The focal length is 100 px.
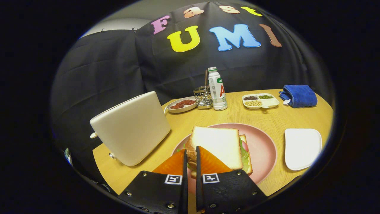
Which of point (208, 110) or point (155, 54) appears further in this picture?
point (155, 54)

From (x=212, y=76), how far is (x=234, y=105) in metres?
0.186

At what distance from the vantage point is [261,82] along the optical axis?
0.571 m

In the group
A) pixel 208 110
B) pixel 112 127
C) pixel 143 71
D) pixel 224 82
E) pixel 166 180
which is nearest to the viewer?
pixel 166 180

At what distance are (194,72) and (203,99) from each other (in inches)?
16.39

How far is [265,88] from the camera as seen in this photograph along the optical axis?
0.570m

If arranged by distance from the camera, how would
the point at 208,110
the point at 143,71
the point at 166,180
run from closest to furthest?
the point at 166,180, the point at 208,110, the point at 143,71

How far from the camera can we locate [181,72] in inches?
31.95

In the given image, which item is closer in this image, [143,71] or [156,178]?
[156,178]

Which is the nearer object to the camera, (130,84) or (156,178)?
(156,178)

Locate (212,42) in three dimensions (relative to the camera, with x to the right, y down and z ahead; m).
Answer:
(0.164, -0.640, 0.583)

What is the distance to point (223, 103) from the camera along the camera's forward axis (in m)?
0.414

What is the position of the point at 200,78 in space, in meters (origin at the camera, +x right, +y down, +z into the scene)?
(0.064, -0.310, 0.765)

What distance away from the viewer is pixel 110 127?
0.154 metres

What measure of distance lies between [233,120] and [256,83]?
1.681 ft

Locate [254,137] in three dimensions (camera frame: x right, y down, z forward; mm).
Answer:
(154, 74, 200)

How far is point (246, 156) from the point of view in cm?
12.6

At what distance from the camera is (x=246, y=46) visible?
1.606 ft

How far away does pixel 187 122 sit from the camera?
40.6cm

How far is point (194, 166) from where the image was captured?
0.120 m

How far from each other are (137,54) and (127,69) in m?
0.292

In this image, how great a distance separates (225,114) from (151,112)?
0.279m

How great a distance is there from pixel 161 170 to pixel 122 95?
984mm
